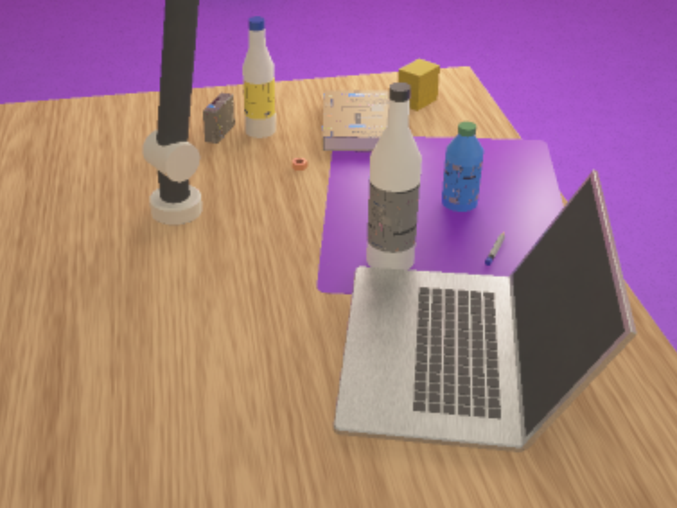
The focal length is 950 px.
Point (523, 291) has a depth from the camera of 139 cm.
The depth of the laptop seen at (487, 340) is 135 cm.
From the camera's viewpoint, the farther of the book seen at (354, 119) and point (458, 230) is the book seen at (354, 119).
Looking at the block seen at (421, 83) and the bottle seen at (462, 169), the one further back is the block.
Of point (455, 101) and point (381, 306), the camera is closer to point (381, 306).
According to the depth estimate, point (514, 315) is 139 cm from the camera.
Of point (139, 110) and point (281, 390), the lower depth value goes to point (281, 390).
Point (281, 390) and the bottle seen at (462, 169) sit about 53 cm from each other.
